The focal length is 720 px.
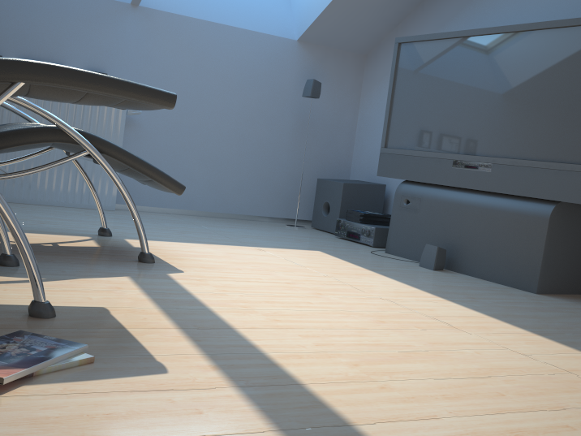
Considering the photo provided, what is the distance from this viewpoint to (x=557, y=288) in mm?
3849

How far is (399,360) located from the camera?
6.79 feet

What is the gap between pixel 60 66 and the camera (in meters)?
2.03

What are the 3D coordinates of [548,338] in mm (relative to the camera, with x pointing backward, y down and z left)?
(-2651, 442, -947)

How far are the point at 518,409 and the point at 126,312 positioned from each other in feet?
3.81

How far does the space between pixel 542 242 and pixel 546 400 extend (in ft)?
6.65

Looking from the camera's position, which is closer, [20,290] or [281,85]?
[20,290]

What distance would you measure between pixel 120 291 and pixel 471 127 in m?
2.55

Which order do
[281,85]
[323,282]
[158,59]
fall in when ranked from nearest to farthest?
[323,282], [158,59], [281,85]

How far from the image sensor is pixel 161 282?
2.78m

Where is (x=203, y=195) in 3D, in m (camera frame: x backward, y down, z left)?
(-5.64, -0.18, 0.68)

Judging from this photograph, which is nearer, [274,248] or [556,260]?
[556,260]

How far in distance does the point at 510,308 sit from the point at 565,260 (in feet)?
2.77

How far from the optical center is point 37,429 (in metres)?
1.28

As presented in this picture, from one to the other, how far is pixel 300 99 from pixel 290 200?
85 centimetres

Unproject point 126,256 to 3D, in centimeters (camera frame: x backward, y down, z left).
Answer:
(-328, 17, 74)

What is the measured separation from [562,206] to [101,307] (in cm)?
256

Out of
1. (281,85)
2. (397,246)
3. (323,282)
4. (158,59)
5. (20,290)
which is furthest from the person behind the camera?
(281,85)

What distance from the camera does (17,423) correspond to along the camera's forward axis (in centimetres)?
130

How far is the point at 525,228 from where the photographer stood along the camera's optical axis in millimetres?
3851

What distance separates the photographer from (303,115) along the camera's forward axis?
5.96 m

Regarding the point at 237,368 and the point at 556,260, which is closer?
the point at 237,368

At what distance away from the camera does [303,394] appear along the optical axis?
167 cm
